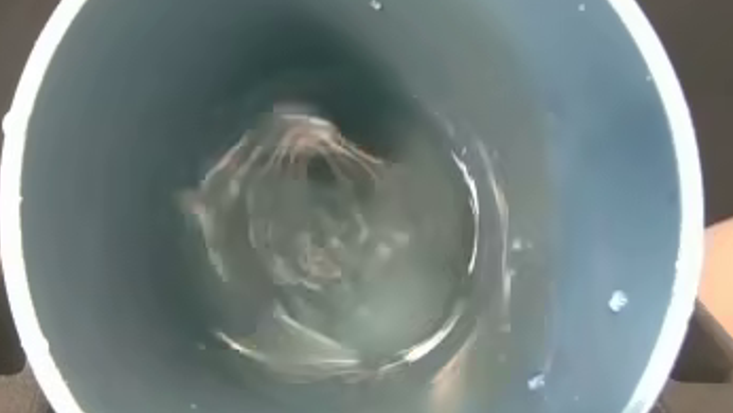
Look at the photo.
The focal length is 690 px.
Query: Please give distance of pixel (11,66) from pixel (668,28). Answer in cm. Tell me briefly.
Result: Just about 24.2 centimeters.
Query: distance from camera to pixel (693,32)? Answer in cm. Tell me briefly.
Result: Maybe 27.3 centimeters.
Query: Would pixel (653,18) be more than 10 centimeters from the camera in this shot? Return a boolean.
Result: True
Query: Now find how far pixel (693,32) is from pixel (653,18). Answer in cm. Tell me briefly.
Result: About 1.6 centimeters apart.
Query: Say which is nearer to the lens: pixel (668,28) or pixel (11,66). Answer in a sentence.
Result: Pixel (11,66) sits closer.
